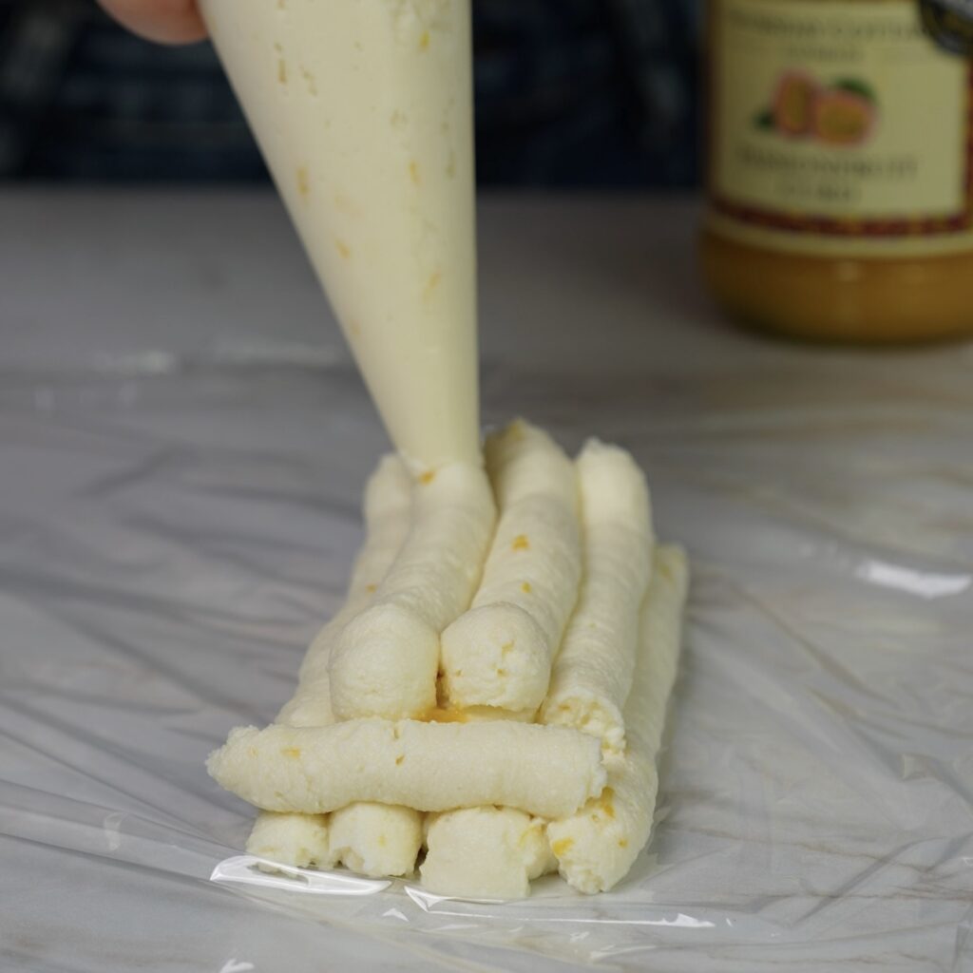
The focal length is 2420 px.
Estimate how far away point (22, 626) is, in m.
0.610
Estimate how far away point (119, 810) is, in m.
0.531
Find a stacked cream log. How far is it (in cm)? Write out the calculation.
Location: (481, 682)
Opposite edges: (352, 868), (633, 460)
Apparent span = √((633 − 352)² + (868 − 460)²) = 495 px
True span ≈ 10.5 cm
Distance from the camera = focal length × true span ÷ apparent span = 2420 × 10.5 ÷ 495 = 51.3 cm
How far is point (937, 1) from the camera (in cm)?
72.9
